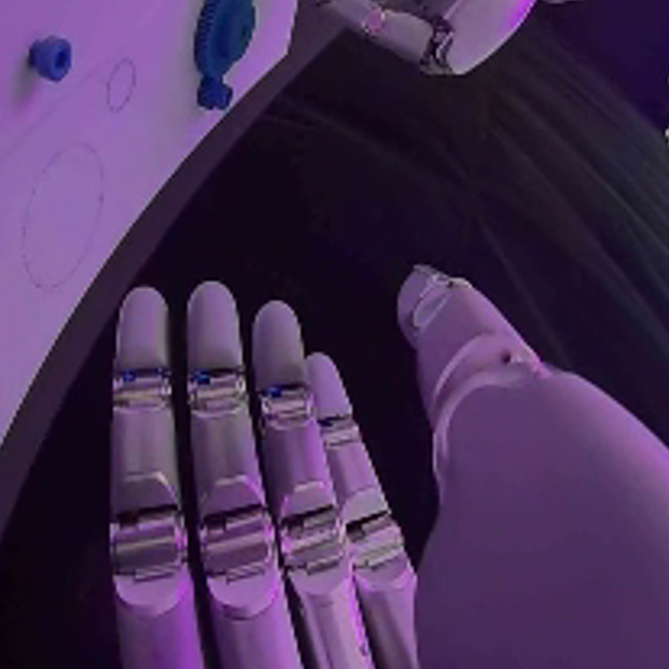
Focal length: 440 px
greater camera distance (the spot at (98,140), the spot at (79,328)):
spot at (79,328)
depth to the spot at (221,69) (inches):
12
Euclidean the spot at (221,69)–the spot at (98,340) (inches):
7
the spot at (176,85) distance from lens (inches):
11
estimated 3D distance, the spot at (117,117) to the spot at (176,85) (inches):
2
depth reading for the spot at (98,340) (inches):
12
